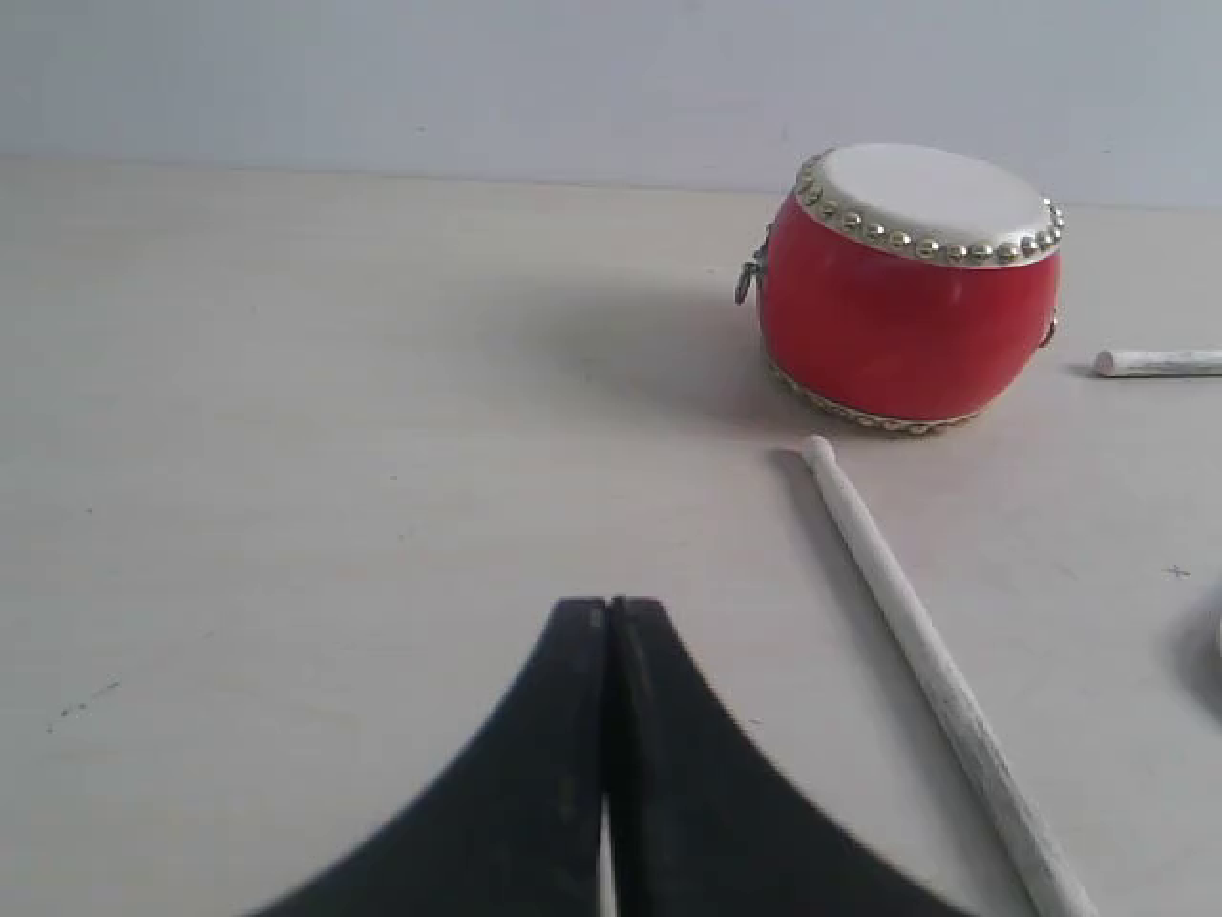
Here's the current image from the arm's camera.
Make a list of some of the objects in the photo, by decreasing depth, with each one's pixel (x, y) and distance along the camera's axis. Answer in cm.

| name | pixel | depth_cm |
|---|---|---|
| white drumstick | [1110, 363] | 53.3 |
| white round object | [957, 209] | 42.5 |
| red drum | [900, 287] | 41.4 |
| white drumstick | [1054, 891] | 28.5 |

